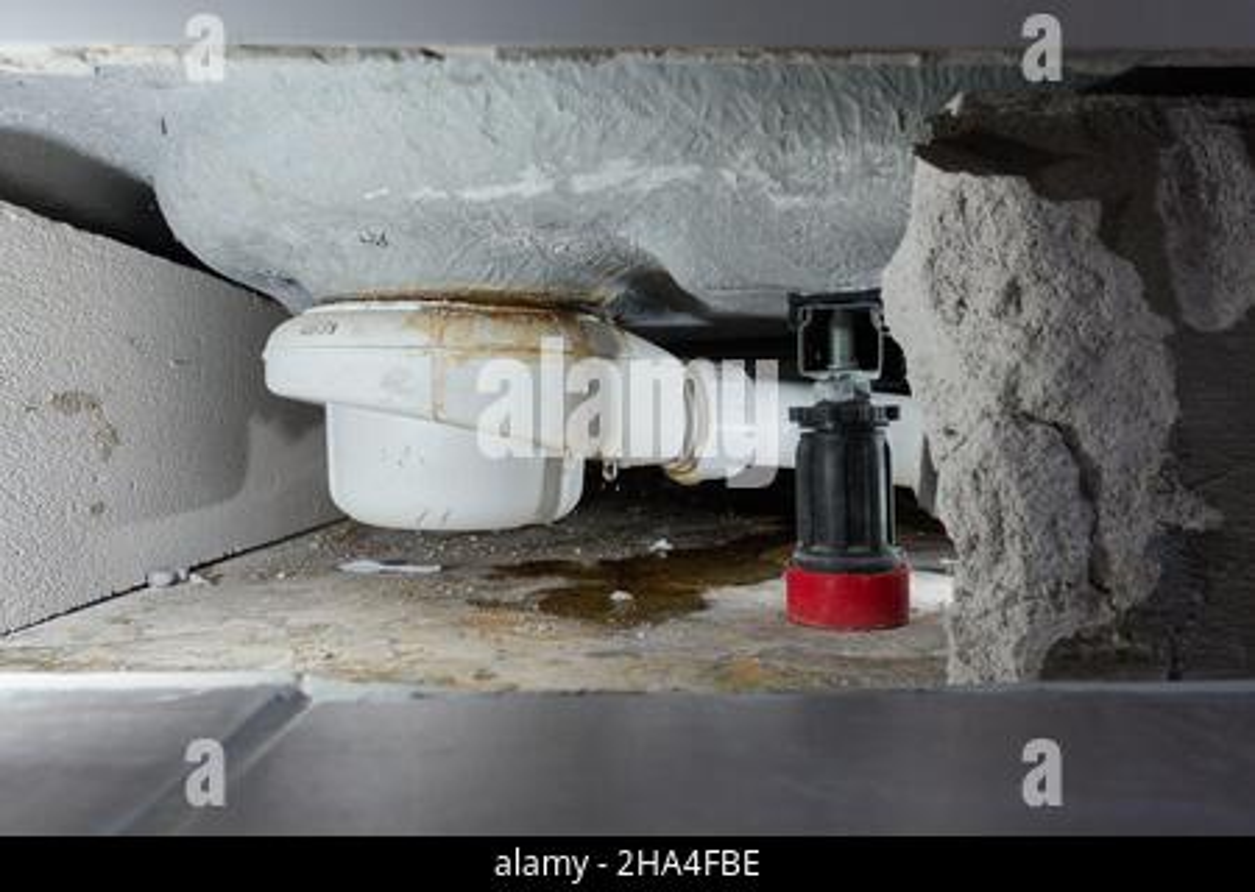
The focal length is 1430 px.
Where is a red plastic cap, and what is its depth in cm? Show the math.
Position in the image: (849, 600)
Edges: (785, 595), (910, 600)
Size in the image = sqrt((910 - 785)**2 + (600 - 595)**2) = 125 px
Physical size ~ 4.4 cm
Distance = focal length * physical size / size in the image = 1430 * 4.4 / 125 = 50.3 cm
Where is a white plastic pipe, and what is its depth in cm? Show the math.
Position in the image: (522, 408)
Edges: (266, 380), (918, 436)
Size in the image = sqrt((918 - 266)**2 + (436 - 380)**2) = 654 px
Physical size ~ 22.7 cm
Distance = focal length * physical size / size in the image = 1430 * 22.7 / 654 = 49.6 cm
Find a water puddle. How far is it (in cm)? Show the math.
Position in the image: (651, 581)
Edges: (492, 578), (787, 558)
Size in the image = sqrt((787 - 492)**2 + (578 - 558)**2) = 296 px
Physical size ~ 12.6 cm
Distance = focal length * physical size / size in the image = 1430 * 12.6 / 296 = 60.9 cm
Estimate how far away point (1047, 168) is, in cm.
36.2
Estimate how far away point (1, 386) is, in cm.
48.6
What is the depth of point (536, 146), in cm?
37.9
